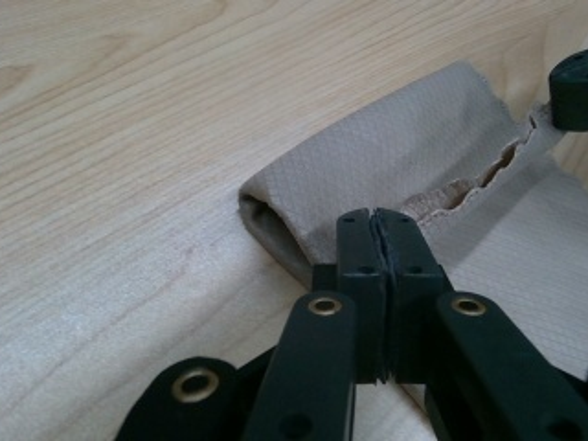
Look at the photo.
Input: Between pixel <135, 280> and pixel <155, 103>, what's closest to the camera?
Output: pixel <135, 280>
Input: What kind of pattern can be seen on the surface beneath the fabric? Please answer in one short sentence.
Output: It has a pale wood-grain pattern with streaky lines.
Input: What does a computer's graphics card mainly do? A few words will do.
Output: Renders images for display
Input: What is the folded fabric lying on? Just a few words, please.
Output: A light wooden surface
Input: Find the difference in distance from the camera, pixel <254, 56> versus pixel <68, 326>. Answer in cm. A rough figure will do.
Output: 6 cm
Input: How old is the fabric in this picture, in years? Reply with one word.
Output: Unknown
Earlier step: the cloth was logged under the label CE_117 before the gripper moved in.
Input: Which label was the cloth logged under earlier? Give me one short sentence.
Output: The cloth was logged under the label CE_117.
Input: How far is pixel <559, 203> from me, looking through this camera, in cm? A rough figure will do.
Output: 16 cm
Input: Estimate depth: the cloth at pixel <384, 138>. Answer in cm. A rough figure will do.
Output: 13 cm
